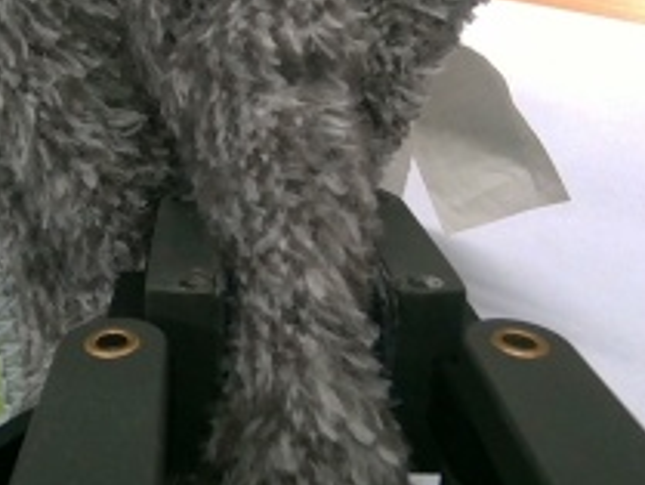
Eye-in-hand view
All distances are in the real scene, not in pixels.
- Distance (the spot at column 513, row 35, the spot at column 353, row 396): 26 cm.
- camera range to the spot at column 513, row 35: 30 cm.
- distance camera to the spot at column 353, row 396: 7 cm.
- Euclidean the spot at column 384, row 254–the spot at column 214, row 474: 3 cm.
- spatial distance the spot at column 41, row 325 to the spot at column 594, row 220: 21 cm.
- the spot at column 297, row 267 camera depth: 8 cm.
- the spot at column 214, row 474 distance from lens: 8 cm.
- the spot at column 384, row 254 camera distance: 8 cm.
